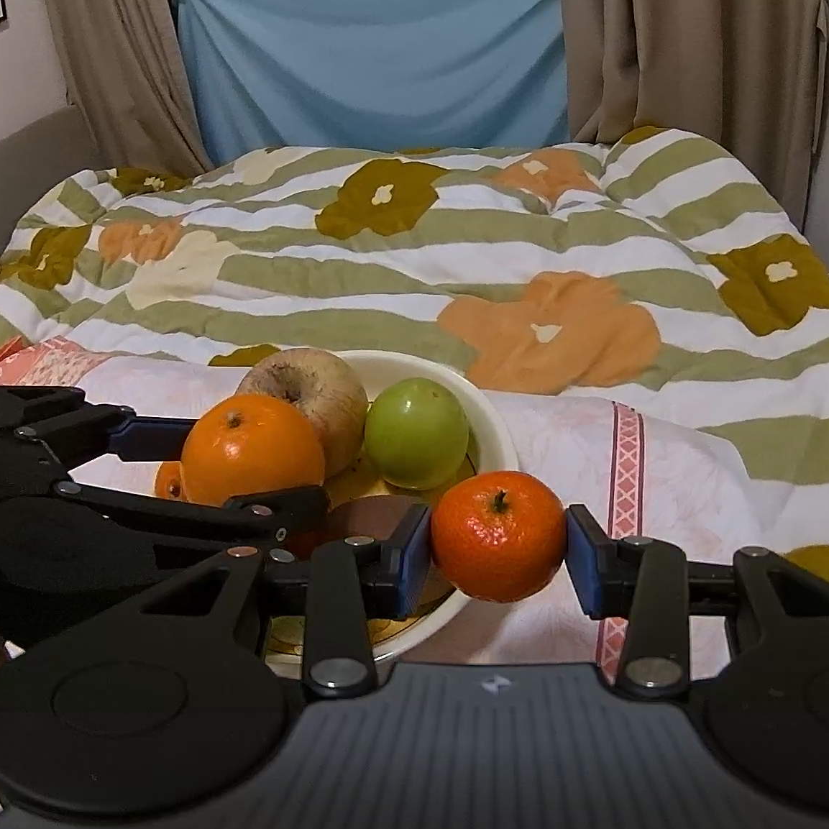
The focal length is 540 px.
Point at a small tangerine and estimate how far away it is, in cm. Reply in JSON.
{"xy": [498, 543], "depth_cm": 12.1}
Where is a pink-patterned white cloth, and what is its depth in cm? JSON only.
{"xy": [630, 466], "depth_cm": 28.0}
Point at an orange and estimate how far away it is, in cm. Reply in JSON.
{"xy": [252, 446], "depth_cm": 18.4}
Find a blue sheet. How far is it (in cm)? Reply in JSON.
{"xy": [379, 56], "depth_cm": 124.5}
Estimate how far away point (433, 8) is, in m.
1.146
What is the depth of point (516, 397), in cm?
33.9
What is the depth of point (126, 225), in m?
0.970
